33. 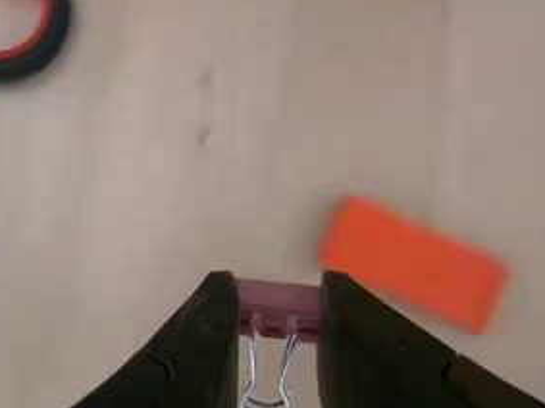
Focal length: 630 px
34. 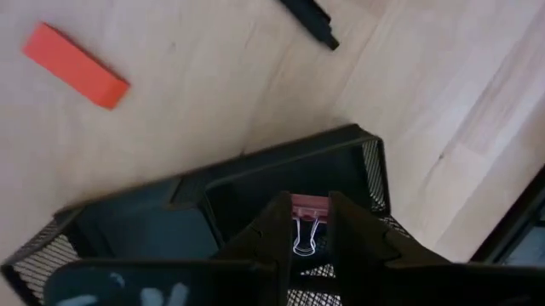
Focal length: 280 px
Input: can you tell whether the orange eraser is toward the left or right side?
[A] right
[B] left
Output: B
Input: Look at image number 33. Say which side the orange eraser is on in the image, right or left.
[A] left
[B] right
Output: B
